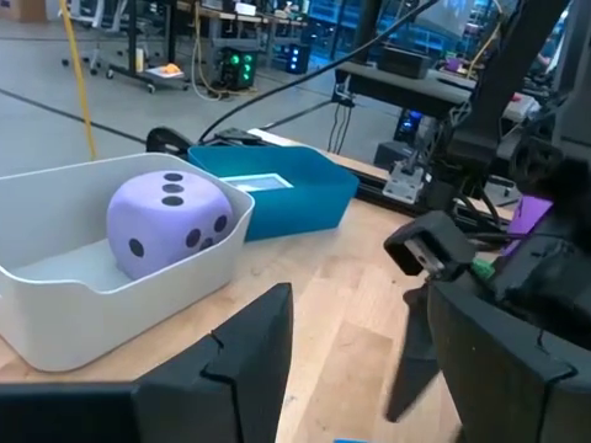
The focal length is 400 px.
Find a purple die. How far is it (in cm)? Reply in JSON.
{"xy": [171, 222], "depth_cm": 31.0}
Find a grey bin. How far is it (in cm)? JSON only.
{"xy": [24, 309], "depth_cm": 22.4}
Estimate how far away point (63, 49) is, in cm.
481.1
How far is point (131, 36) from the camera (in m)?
4.022
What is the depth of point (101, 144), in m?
2.691
